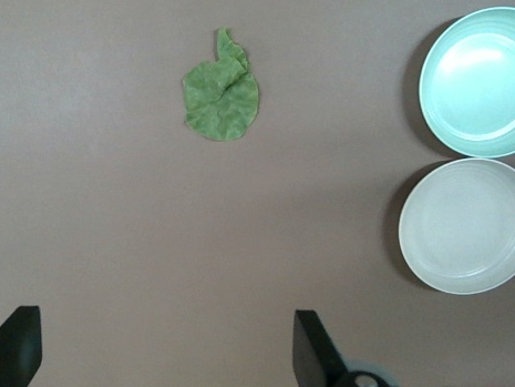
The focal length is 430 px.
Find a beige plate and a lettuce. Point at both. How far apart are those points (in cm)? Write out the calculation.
Beige plate: at (470, 225), depth ~ 61.6 cm
Lettuce: at (220, 95), depth ~ 59.1 cm
Difference across the image ~ 40.6 cm
Depth difference = 61.6 - 59.1 = 2.5 cm
Distance = sqrt(difference across the image**2 + depth difference**2) = sqrt(40.6**2 + 2.5**2) = 40.7 cm
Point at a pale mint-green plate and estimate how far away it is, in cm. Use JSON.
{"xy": [485, 81], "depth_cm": 58.4}
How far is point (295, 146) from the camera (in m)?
0.608
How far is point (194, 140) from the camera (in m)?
0.609
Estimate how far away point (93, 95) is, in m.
0.601
